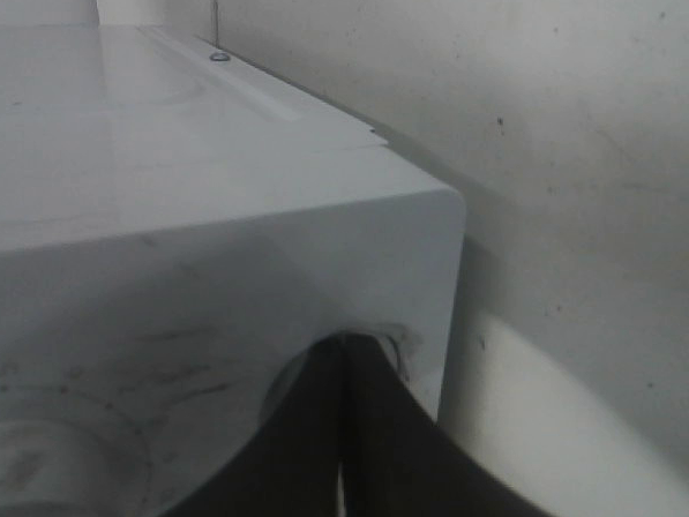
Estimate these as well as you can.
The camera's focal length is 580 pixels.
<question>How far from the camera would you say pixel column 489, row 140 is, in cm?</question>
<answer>Approximately 13.6 cm</answer>
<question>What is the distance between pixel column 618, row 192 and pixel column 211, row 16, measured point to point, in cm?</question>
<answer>Approximately 28.2 cm</answer>
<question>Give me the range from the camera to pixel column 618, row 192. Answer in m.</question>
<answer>Approximately 0.108 m</answer>
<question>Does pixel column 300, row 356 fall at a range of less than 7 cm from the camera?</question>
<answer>Nope</answer>
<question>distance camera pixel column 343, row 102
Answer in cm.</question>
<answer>Approximately 20.0 cm</answer>
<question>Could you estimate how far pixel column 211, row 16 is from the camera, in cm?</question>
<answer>Approximately 32.6 cm</answer>
